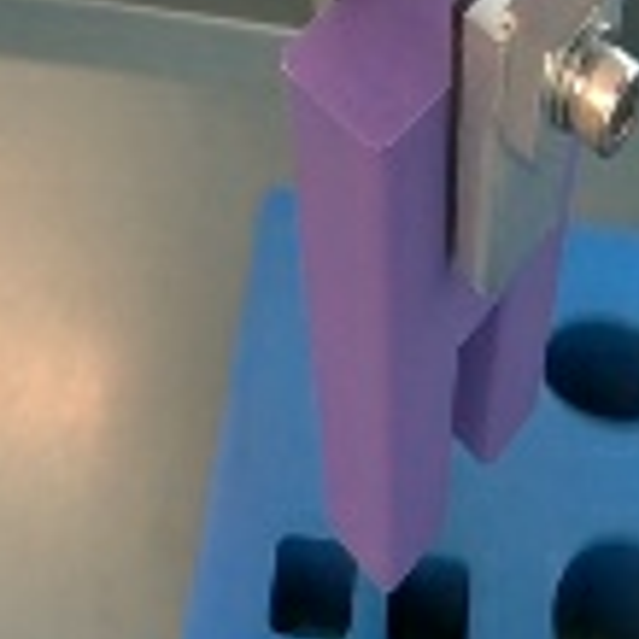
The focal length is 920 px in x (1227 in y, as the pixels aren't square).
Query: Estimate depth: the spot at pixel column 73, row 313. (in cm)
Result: 36.4 cm
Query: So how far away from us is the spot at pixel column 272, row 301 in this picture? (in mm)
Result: 303 mm
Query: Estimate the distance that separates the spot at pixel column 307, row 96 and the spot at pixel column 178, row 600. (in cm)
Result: 21.2 cm
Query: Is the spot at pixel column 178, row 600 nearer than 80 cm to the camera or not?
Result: yes
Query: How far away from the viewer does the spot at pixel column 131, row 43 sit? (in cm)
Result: 43.5 cm
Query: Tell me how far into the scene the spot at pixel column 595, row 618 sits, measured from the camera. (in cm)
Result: 28.9 cm
